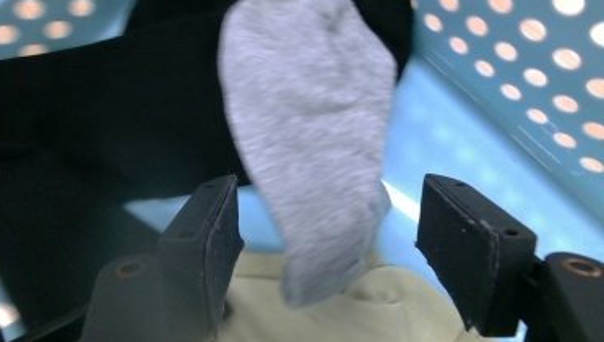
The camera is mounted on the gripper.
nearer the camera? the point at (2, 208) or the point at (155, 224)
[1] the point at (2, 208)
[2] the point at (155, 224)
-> 1
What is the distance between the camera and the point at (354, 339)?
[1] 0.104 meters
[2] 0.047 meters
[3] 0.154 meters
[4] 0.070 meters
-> 3
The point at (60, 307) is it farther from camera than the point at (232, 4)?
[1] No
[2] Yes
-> 1
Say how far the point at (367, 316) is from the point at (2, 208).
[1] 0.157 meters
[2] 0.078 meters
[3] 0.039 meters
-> 1
